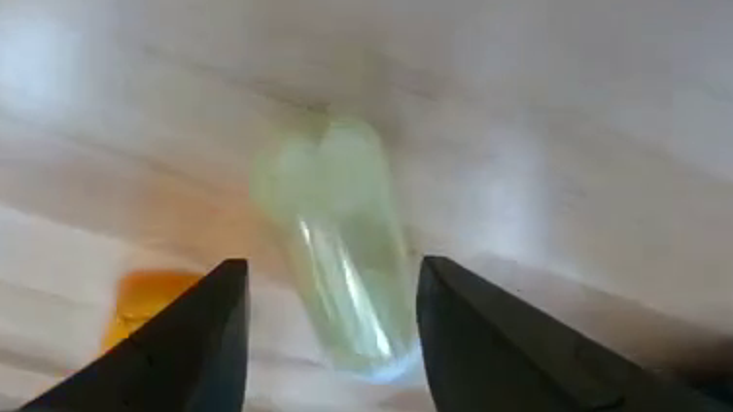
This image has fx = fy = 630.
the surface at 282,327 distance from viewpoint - 199 millimeters
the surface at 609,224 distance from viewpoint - 150 millimeters
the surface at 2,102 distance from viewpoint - 110 millimeters
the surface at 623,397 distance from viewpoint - 65 millimeters
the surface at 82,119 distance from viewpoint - 115 millimeters
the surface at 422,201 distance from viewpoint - 141 millimeters
